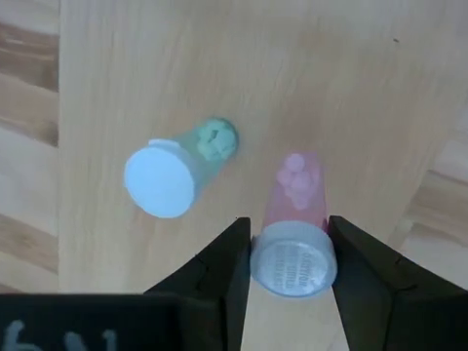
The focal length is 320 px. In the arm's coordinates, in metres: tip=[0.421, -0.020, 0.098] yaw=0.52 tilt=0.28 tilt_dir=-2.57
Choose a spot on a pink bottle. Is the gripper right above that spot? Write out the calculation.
Pink bottle: at (296, 209)
Where the gripper would land: (285, 230)
Error right in the picture ~ 0.004 m
Error up in the picture ~ 0.011 m
Picture right, in the arm's axes = (cos(yaw), sin(yaw)) = (cos(0.52), sin(0.52)) = (0.868, 0.497)
Picture up, in the arm's axes = (-sin(yaw), cos(yaw)) = (-0.497, 0.868)
Move = error right * picture right + error up * picture up = 0.004 * (0.868, 0.497) + 0.011 * (-0.497, 0.868) = (-0.002, 0.012) m
Target = tip + move = (0.421, -0.020) + (-0.002, 0.012) = (0.419, -0.008) m
Distance to move = sqrt((-0.002)**2 + 0.012**2) = 0.012 m
Lined up (within 0.02 m)? 0.012 < 0.02, so yes
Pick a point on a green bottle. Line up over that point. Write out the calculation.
Green bottle: at (176, 169)
Where the gripper would land: (285, 230)
Error right in the picture ~ -0.035 m
Error up in the picture ~ 0.021 m
Picture right, in the arm's axes = (cos(yaw), sin(yaw)) = (cos(0.52), sin(0.52)) = (0.868, 0.497)
Picture up, in the arm's axes = (-sin(yaw), cos(yaw)) = (-0.497, 0.868)
Move = error right * picture right + error up * picture up = -0.035 * (0.868, 0.497) + 0.021 * (-0.497, 0.868) = (-0.041, 0.001) m
Target = tip + move = (0.421, -0.020) + (-0.041, 0.001) = (0.380, -0.019) m
Distance to move = sqrt((-0.041)**2 + 0.001**2) = 0.041 m
Lined up before moving (within 0.02 m)? 0.041 >= 0.02, so no
